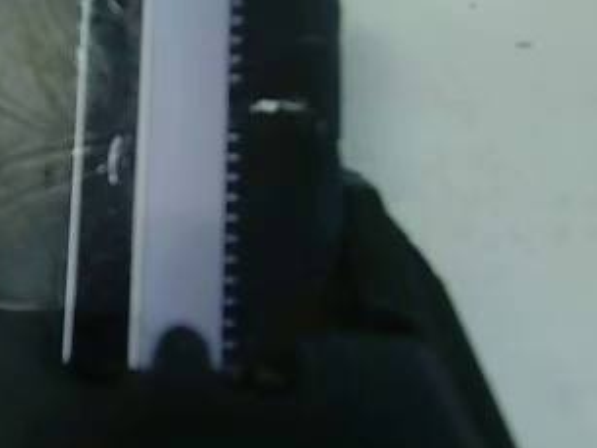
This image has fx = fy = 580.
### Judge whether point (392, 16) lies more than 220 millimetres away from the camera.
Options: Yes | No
No

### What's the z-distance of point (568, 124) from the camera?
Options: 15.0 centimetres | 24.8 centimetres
15.0 centimetres

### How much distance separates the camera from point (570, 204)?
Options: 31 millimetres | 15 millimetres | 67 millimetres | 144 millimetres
144 millimetres

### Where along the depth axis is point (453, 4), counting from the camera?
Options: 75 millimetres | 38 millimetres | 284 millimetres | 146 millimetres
146 millimetres

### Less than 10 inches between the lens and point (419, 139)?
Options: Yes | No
Yes

